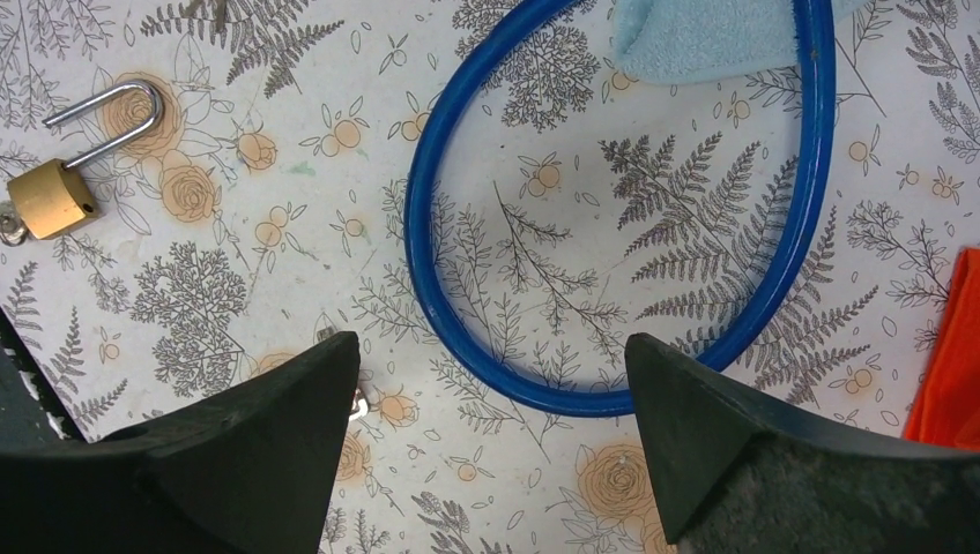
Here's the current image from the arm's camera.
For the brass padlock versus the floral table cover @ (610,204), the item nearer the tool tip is the floral table cover.
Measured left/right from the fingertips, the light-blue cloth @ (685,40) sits 3.1 in to the right.
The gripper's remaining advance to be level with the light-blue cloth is 4.9 in.
